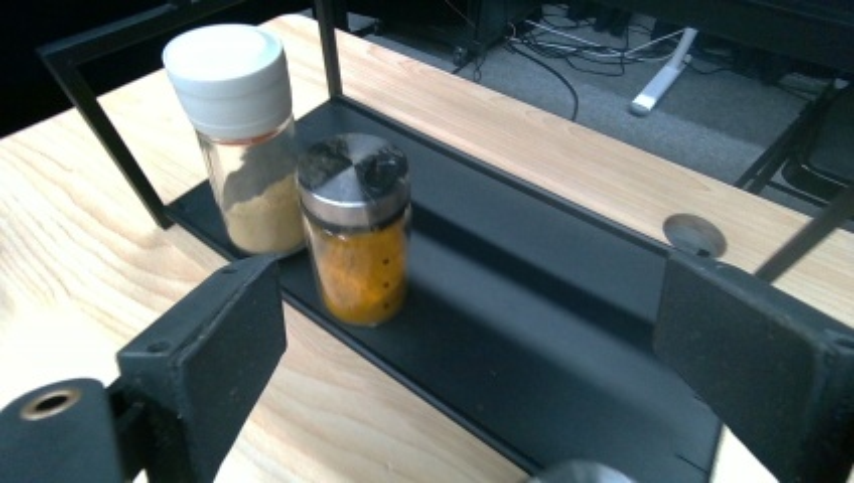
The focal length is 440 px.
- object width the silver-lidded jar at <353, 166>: 0.048 meters.
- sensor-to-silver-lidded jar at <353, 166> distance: 0.202 meters.
